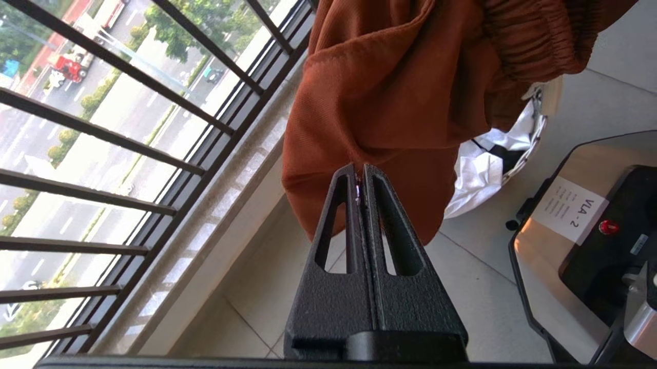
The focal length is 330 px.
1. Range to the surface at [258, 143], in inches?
It's 36.7 in away.
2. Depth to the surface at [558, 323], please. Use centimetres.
It's 58.9 cm away.
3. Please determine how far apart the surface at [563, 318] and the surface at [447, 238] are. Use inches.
Somewhere around 15.8 in.
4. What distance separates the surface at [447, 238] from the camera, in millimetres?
970 mm from the camera.
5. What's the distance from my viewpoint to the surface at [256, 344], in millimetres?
The depth is 1074 mm.
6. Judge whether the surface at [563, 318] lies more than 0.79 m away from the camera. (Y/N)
N
